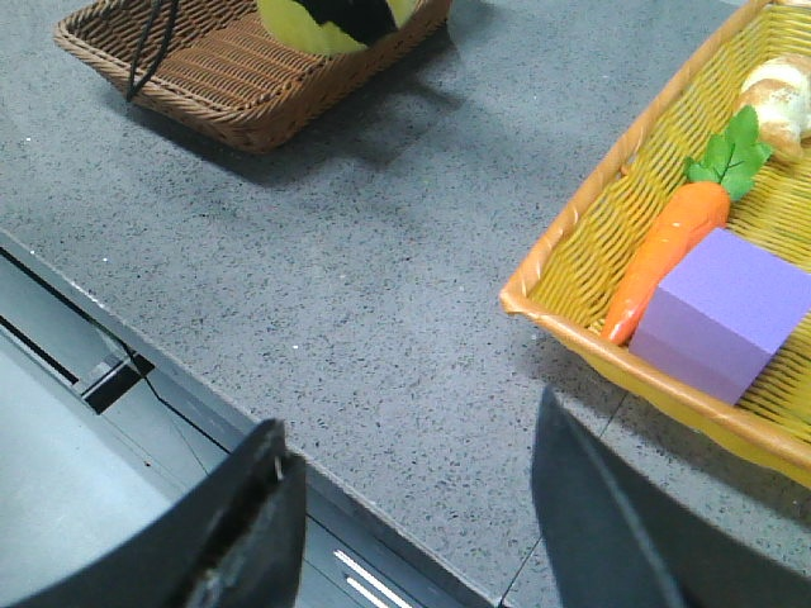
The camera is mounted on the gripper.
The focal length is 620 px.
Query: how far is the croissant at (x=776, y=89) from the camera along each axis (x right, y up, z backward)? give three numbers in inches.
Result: [10.3, 5.5, -17.3]
